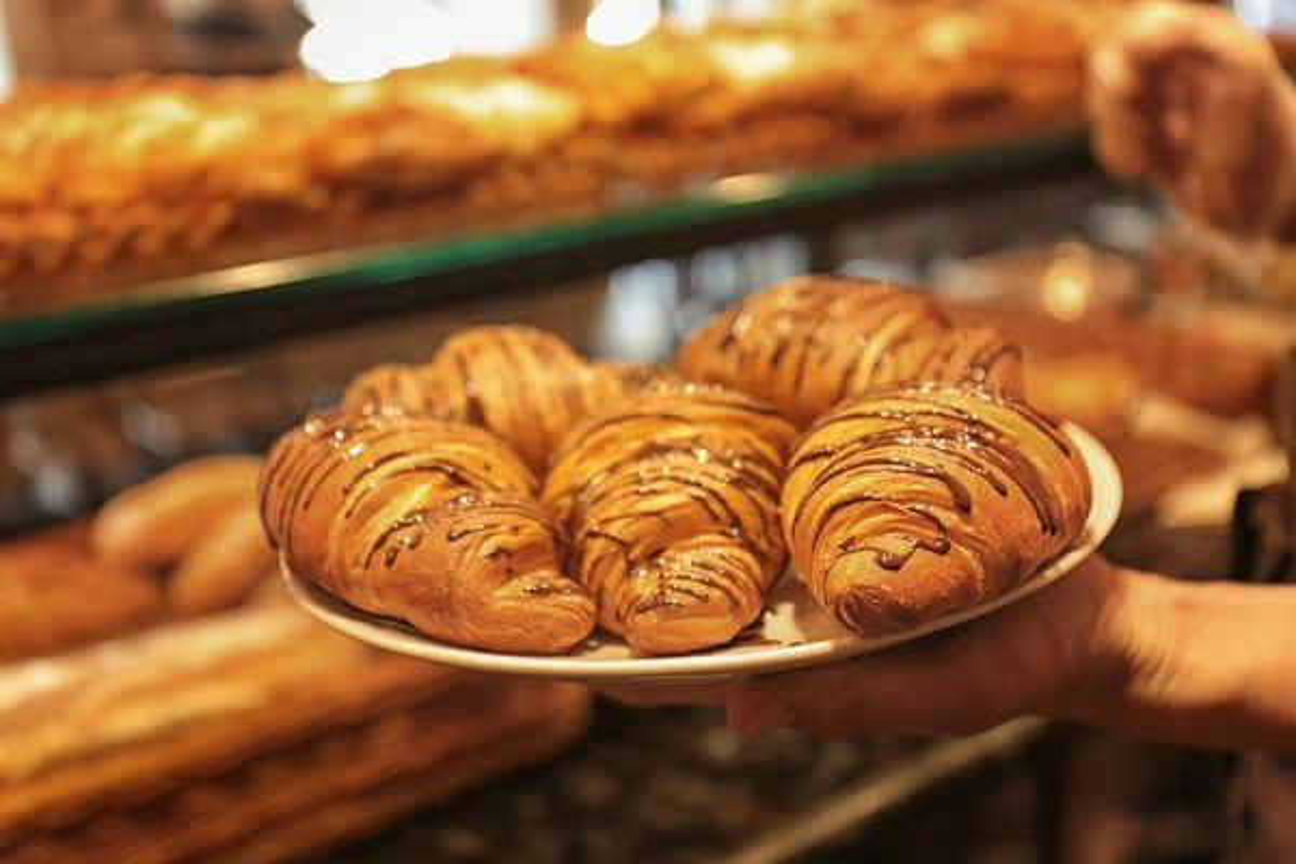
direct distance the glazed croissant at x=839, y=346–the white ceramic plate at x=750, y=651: 15.1 cm
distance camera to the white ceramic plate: 64.2 cm
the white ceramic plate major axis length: 25.6 cm
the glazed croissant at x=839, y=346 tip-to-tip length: 12.2 cm
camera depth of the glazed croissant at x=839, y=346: 74.9 cm
